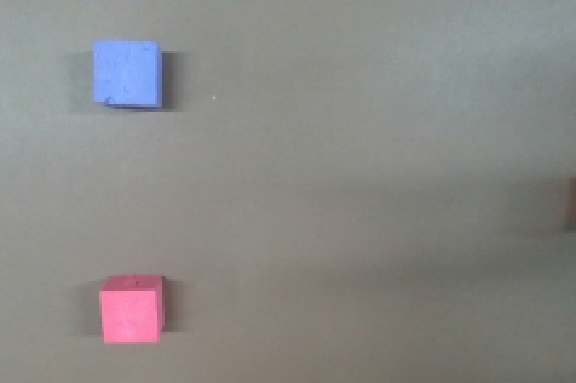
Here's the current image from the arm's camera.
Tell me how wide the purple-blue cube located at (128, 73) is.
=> I'd put it at 6.5 cm.
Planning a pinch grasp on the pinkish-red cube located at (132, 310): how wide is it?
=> Approximately 6.7 cm.
